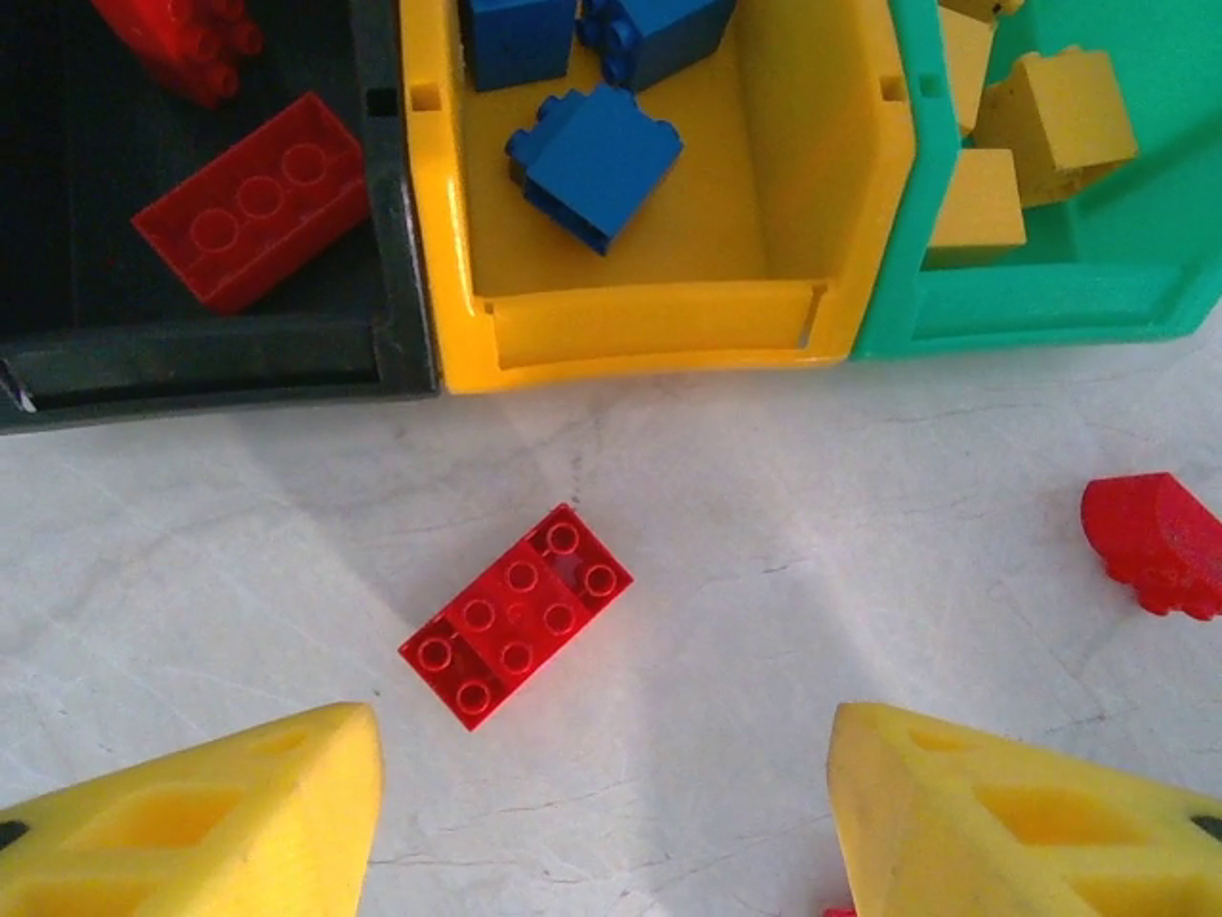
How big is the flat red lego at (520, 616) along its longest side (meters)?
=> 0.063 meters
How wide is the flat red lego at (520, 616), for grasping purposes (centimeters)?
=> 3.1 centimeters
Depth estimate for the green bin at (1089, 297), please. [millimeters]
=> 228 millimeters
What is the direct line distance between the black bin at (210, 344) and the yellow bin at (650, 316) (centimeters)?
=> 11.5 centimeters
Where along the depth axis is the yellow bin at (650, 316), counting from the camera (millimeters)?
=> 205 millimeters
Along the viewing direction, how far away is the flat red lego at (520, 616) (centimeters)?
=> 21.4 centimeters
